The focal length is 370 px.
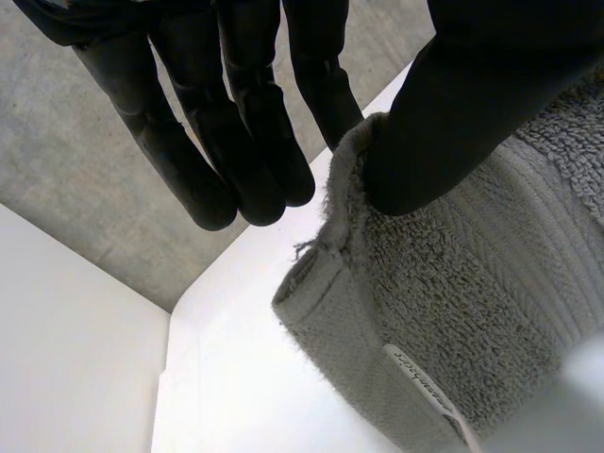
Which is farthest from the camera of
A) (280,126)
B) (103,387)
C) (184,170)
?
(103,387)

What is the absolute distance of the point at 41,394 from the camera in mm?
336

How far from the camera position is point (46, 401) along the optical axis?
1.100 ft

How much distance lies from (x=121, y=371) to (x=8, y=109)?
0.373 m

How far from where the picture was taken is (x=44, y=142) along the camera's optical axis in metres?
0.507

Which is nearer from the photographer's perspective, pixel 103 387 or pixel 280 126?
pixel 280 126

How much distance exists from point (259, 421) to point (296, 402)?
1.57 inches

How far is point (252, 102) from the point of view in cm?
13.4

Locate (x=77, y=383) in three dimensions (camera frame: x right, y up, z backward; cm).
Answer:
(-22.9, -15.7, -37.4)

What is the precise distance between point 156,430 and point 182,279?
10.81 inches

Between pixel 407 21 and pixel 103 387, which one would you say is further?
pixel 407 21

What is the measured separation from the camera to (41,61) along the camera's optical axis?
479 mm

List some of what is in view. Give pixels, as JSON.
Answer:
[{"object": "towel", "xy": [453, 312]}, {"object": "white label", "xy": [415, 378]}]

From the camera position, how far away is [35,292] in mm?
430

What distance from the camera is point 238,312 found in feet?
1.420

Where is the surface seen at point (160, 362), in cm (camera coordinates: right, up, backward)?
(-19.1, -17.9, -49.6)

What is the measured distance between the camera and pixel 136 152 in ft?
1.782

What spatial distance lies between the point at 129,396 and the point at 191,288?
0.754ft
